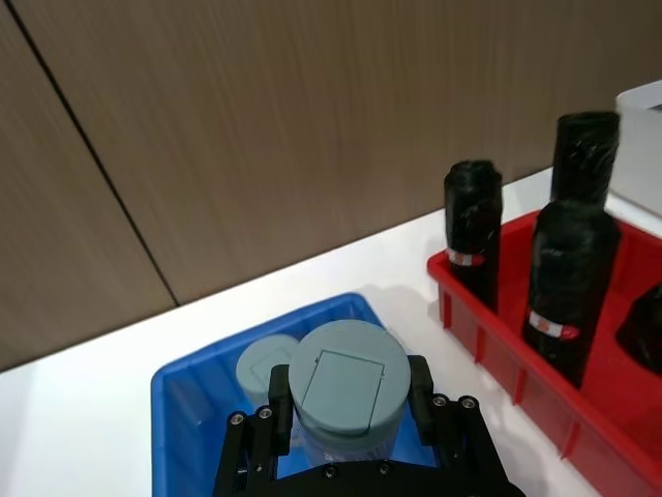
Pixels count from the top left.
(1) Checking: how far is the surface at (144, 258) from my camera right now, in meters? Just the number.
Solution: 0.441
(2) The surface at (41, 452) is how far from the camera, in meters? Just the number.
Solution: 0.352
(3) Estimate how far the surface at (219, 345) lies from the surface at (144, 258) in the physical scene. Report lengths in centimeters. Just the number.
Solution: 18.0
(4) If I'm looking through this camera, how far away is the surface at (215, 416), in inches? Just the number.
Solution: 13.4
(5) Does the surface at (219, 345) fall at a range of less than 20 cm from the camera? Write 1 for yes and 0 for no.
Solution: 0
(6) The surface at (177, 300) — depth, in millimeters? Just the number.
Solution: 484
